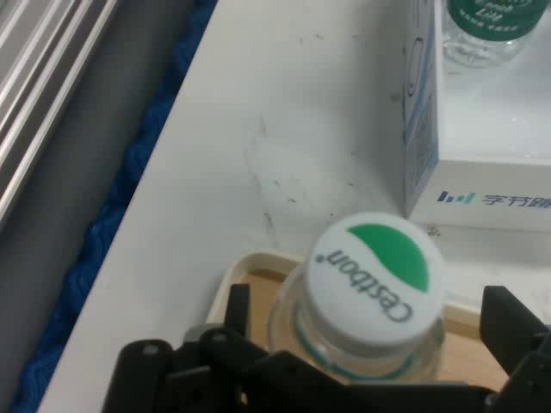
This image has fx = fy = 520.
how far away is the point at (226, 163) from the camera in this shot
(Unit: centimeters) About 35.2 centimetres from the camera.
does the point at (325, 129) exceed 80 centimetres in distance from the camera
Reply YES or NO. NO
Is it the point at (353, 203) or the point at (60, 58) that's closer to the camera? Going with the point at (353, 203).
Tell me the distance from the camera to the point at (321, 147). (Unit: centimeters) Somewhere near 35.6 centimetres.
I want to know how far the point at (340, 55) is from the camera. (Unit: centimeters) Close to 38.9 centimetres.
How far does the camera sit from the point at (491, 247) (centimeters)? About 32.2 centimetres from the camera.
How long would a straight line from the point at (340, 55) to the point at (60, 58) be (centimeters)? Roughly 24.1 centimetres.
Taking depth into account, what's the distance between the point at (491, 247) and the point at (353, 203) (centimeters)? Estimated: 8.7 centimetres.
